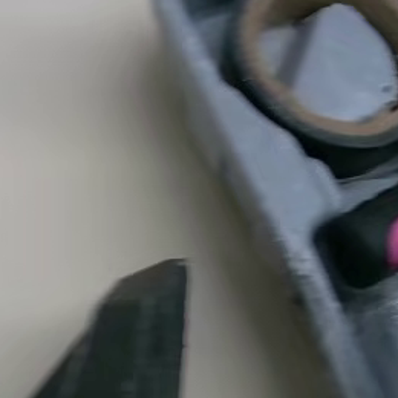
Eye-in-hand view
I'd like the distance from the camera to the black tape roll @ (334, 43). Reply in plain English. About 4.4 inches from the camera.
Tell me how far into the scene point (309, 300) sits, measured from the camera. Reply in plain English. The depth is 3.4 inches.
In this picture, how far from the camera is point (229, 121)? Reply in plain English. Roughly 3.9 inches from the viewpoint.
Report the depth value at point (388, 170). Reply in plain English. About 4.4 inches.
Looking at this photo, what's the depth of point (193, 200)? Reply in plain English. Approximately 4.5 inches.
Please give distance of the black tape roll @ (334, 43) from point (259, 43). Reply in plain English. Straight line: 0.5 inches.
